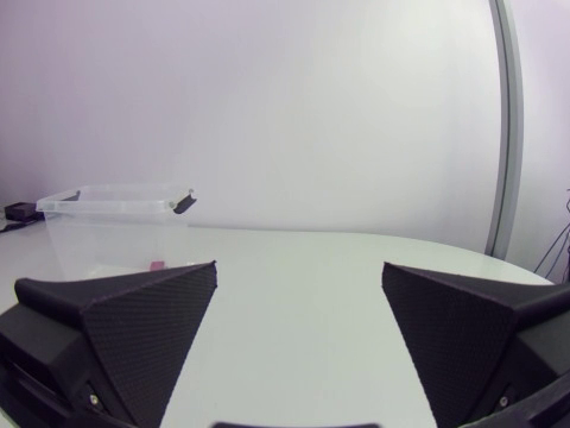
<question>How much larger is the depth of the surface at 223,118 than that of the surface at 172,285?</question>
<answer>The surface at 223,118 is 0.660 metres farther back.</answer>
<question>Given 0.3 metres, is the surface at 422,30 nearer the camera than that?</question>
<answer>No</answer>
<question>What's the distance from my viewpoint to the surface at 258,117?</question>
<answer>Looks like 0.728 metres.</answer>
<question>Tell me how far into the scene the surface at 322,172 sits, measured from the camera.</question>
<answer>The surface at 322,172 sits about 0.765 metres away.</answer>
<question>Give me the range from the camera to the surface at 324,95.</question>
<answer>Maybe 0.700 metres.</answer>
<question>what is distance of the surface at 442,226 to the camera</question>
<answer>The camera is 0.791 metres from the surface at 442,226.</answer>
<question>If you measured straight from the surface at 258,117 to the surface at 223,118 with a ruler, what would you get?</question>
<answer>Around 0.102 metres.</answer>
